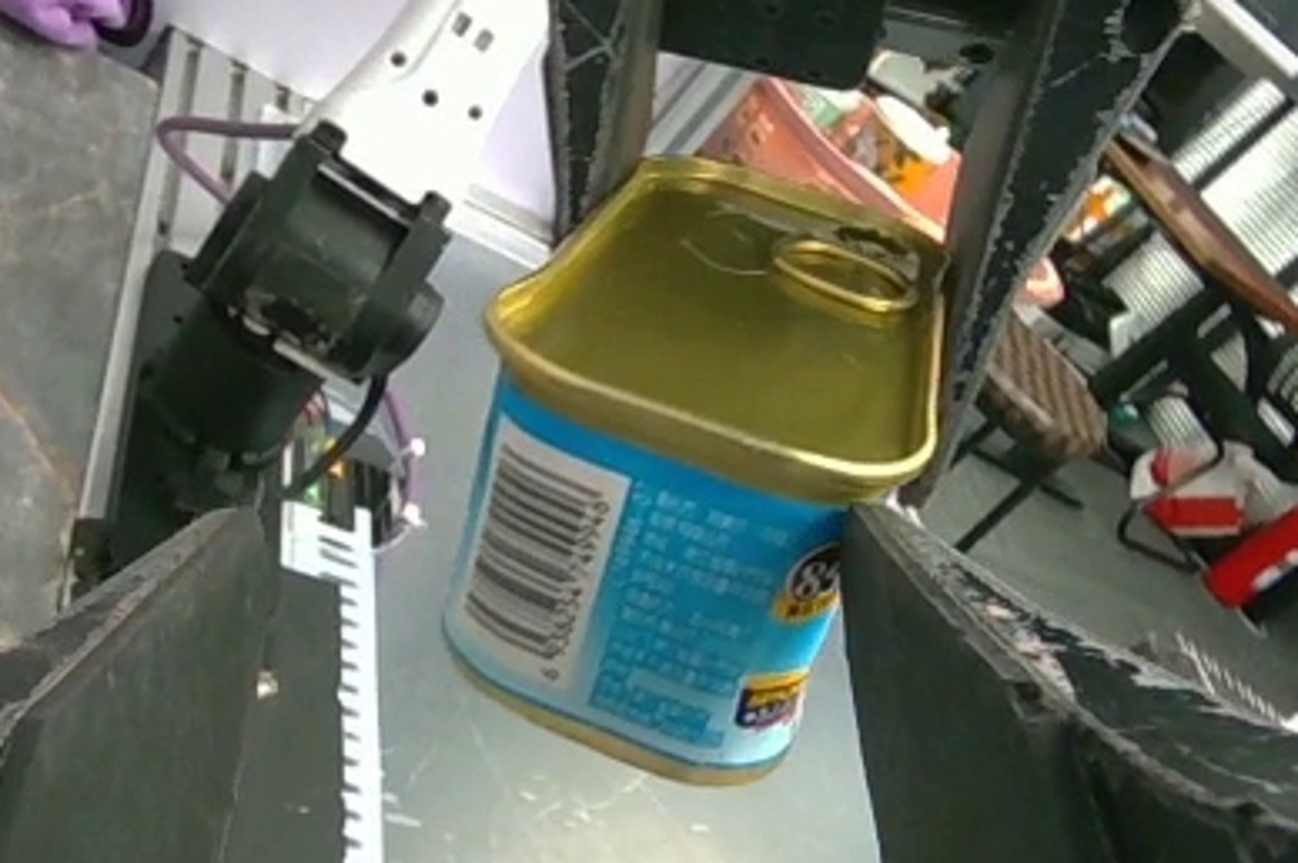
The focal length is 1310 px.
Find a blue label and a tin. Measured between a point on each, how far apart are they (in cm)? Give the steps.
Blue label: at (654, 600), depth ≈ 15.3 cm
Tin: at (720, 359), depth ≈ 16.6 cm
Offset across the image ≈ 3.0 cm
Depth offset = 16.6 − 15.3 = 1.3 cm
Distance = √(offset across the image² + depth offset²) = √(3.0² + 1.3²) = 3.3 cm
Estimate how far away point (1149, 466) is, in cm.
373.4
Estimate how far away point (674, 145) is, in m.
0.85
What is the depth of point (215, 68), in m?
0.79
